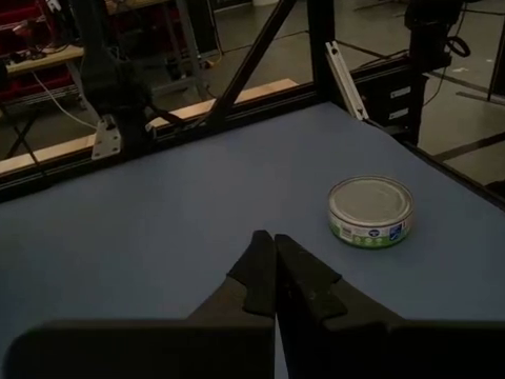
[request] Judging by the image, how wide do you think the green-labelled tin near (370,204) is? Reply in plain English.
[reply] Around 7.9 cm across.
[request] Say the depth of the green-labelled tin near (370,204). Reply in plain English.
[reply] Somewhere near 34.6 cm.
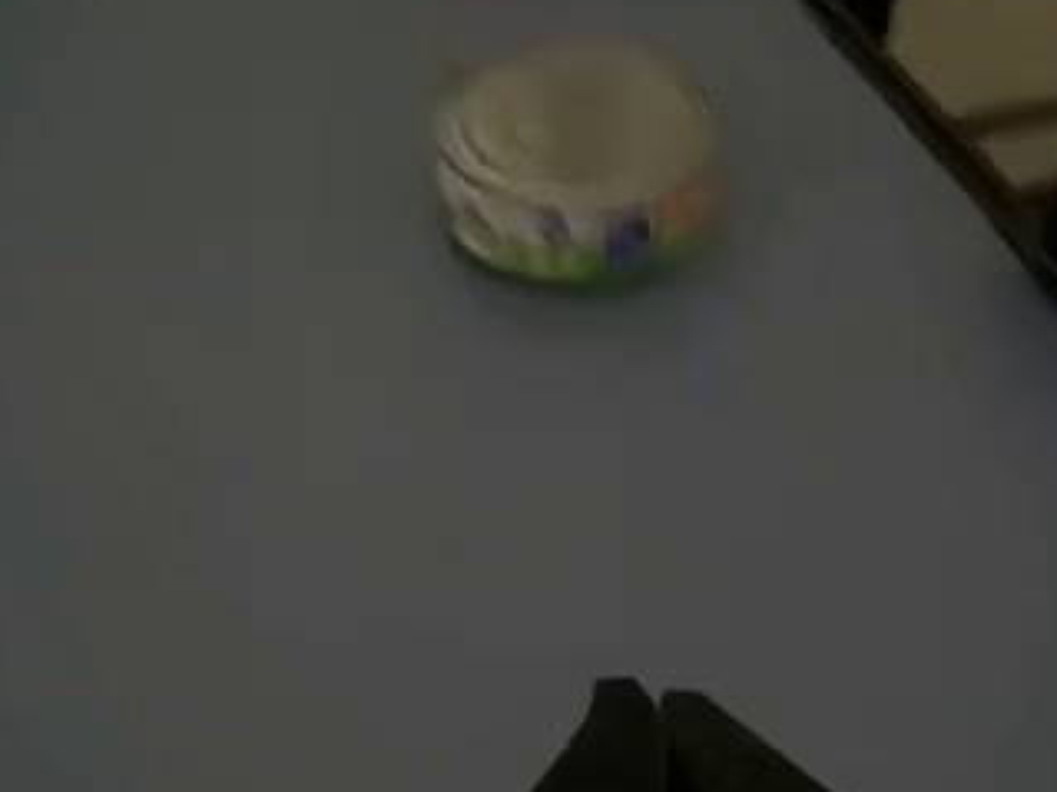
[request] Judging by the image, how wide do you think the green-sided tin is? Reply in plain English.
[reply] Around 7.8 cm across.
[request] Say the depth of the green-sided tin. Reply in plain English.
[reply] Somewhere near 31.7 cm.
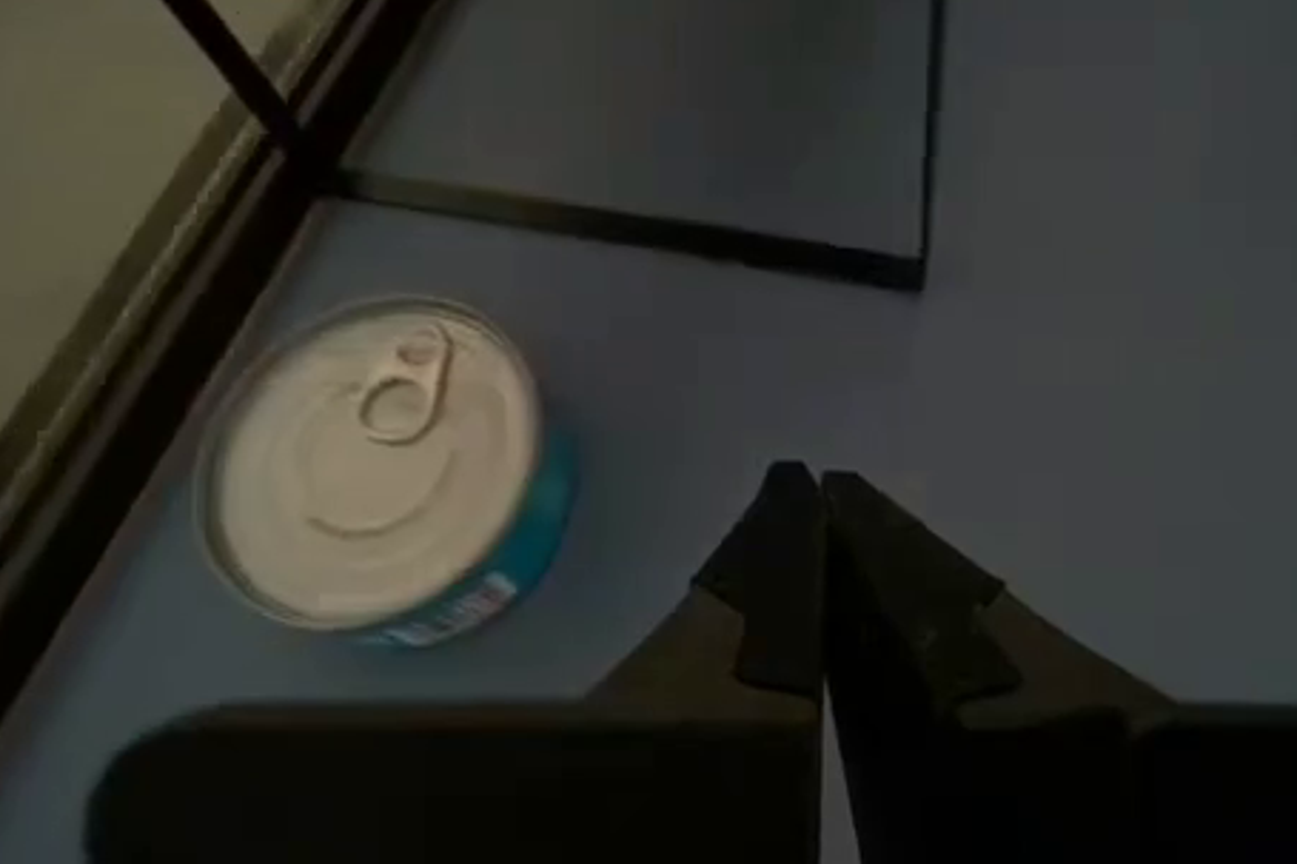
[request] Judging by the image, how wide do you think the blue-sided tin is? Reply in plain English.
[reply] Around 8.9 cm across.
[request] Say the depth of the blue-sided tin. Reply in plain English.
[reply] Somewhere near 22.3 cm.
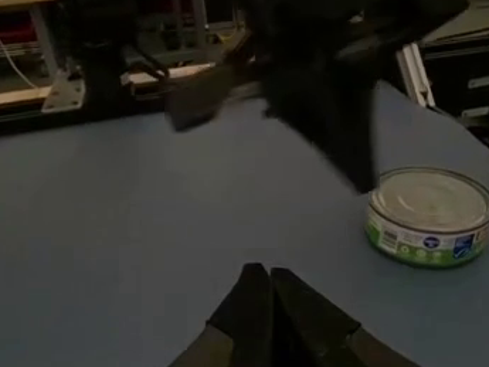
[request] Say the depth of the green-labelled tin near (433,207). Reply in plain English.
[reply] Somewhere near 31.1 cm.
